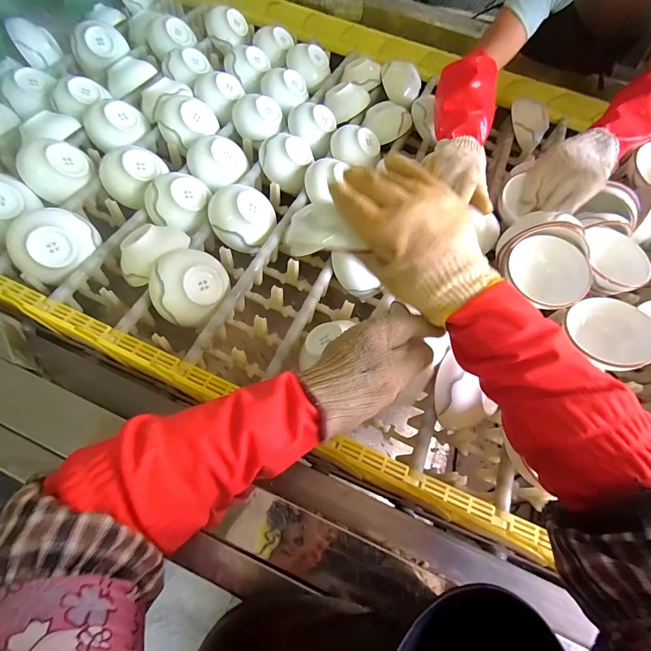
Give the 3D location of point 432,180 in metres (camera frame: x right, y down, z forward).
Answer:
(0.105, -0.142, 0.338)

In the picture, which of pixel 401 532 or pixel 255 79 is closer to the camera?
pixel 401 532

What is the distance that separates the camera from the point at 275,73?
27.46 inches

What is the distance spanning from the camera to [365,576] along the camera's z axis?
0.960 feet

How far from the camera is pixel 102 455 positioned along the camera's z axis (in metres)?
0.249

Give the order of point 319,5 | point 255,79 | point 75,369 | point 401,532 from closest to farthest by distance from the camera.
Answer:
point 401,532, point 75,369, point 255,79, point 319,5

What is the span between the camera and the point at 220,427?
0.266 m

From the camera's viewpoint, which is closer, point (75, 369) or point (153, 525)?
point (153, 525)

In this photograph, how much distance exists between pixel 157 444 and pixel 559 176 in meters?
0.631

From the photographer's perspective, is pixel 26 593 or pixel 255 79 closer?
pixel 26 593

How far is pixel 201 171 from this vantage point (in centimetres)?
58.8

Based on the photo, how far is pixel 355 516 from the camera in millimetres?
359

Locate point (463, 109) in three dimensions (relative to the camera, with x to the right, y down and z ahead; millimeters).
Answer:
(223, -348, 556)

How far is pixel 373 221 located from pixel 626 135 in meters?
0.534

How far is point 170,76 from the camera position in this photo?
70.6 centimetres

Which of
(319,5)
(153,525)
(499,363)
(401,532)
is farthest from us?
(319,5)

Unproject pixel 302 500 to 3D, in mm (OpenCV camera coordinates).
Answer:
(-24, 182, 359)

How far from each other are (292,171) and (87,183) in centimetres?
33.6

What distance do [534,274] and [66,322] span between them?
648 mm

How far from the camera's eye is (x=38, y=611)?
0.169 metres

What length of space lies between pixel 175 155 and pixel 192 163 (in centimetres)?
7.5

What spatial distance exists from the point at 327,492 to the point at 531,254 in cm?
44.1

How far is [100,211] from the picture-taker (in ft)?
1.939
